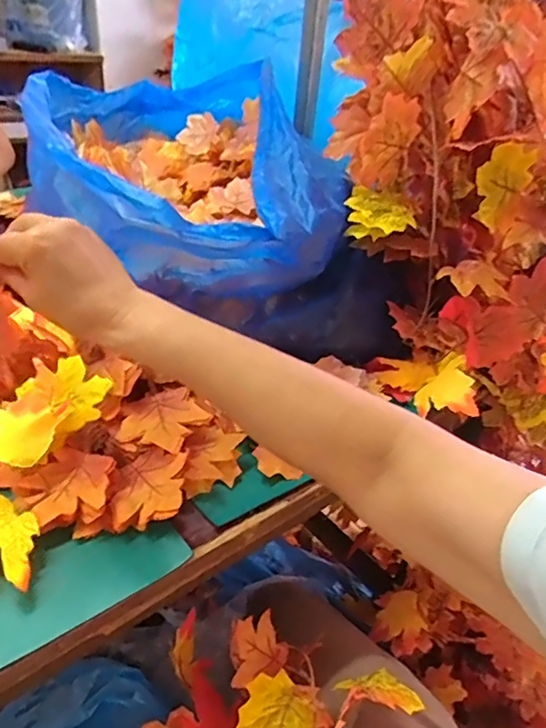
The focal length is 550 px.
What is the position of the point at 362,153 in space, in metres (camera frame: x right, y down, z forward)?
(0.097, -0.224, 0.611)

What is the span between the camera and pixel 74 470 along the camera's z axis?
489 mm

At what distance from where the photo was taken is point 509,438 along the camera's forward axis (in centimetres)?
75.5

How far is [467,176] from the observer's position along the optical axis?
0.670m

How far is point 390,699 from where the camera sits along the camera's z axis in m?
0.476

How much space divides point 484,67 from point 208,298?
0.366 meters

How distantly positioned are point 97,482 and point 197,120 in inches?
26.60

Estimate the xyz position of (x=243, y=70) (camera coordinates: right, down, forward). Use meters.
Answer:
(-0.050, -0.497, 0.983)

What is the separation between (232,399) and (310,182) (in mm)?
311

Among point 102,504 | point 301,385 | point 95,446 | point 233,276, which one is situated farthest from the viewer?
point 233,276

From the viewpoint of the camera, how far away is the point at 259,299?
1.974 feet

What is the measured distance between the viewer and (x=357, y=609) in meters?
1.006

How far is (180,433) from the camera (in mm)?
521

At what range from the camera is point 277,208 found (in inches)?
21.72

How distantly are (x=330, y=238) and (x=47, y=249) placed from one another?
31.7 cm

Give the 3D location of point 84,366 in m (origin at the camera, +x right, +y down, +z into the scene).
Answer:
(-0.190, 0.004, 0.556)

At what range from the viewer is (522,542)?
0.857 feet

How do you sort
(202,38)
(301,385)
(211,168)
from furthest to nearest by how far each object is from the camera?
1. (202,38)
2. (211,168)
3. (301,385)

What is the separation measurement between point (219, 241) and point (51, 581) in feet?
1.078

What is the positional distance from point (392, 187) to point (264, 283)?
20.8 cm

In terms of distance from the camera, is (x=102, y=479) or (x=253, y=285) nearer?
(x=102, y=479)

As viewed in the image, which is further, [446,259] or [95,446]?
[446,259]
